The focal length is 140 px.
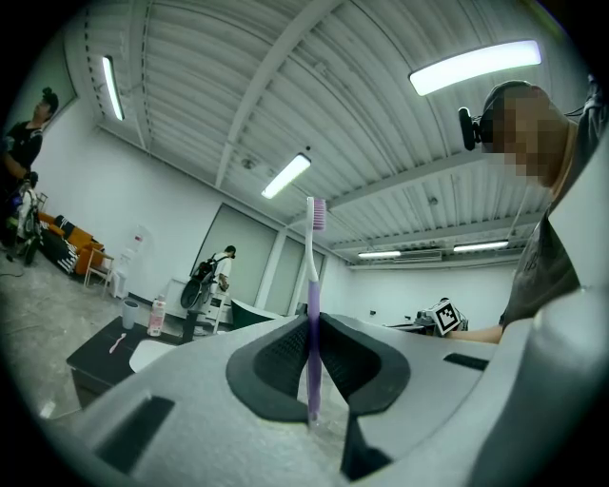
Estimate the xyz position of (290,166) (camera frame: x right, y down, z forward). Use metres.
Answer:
(-0.236, -0.945, 1.637)

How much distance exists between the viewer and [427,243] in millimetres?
2948

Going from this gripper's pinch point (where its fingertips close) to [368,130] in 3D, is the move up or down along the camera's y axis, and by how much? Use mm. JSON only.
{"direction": "up", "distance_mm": 1280}

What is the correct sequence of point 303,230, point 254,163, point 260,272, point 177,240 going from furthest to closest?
point 303,230
point 260,272
point 177,240
point 254,163

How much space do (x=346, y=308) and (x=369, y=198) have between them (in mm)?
4279

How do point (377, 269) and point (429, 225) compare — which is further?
point (377, 269)

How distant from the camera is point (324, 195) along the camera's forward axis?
2.539 metres

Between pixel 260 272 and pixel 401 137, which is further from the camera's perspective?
pixel 260 272

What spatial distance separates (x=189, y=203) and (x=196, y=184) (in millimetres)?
462

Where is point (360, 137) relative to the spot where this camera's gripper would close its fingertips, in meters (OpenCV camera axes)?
(0.561, -1.264, 1.261)

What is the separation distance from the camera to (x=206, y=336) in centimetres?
182.3

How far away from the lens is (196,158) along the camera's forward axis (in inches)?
83.55

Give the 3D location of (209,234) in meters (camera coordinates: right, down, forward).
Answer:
(-2.158, -0.203, 2.745)

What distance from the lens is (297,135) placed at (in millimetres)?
1530

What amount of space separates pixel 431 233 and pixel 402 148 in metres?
2.044

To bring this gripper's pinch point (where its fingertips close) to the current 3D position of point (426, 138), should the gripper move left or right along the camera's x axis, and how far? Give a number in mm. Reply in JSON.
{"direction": "right", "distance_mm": 1248}

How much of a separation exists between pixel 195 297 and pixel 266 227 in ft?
7.559

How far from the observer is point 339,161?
1.766 m

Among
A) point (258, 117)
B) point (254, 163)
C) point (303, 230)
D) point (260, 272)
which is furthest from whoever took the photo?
point (303, 230)

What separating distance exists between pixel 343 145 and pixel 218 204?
2.805 m

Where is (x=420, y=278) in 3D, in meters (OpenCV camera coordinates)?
(3.224, 1.010, 3.573)

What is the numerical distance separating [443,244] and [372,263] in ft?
7.707

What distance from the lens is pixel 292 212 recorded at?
11.080ft

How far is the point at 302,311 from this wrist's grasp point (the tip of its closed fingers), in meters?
4.612

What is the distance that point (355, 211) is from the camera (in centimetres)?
274.3

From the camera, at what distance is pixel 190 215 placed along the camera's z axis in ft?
8.013
